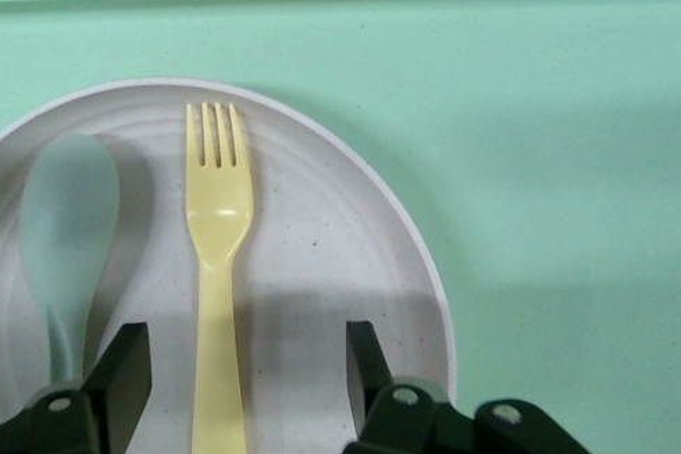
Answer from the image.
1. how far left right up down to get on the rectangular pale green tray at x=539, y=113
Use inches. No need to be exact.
4 inches to the right, 3 inches up
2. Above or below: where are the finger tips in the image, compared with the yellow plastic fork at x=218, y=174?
below
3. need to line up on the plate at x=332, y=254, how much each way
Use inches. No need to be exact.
1 inch to the right, 1 inch up
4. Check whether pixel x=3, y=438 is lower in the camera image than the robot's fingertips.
yes
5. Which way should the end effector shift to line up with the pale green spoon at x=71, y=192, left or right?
left
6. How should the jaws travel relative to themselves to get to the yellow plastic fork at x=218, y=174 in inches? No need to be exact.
0 inches to the left, 2 inches up, 2 inches forward
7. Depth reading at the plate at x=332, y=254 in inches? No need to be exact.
8 inches
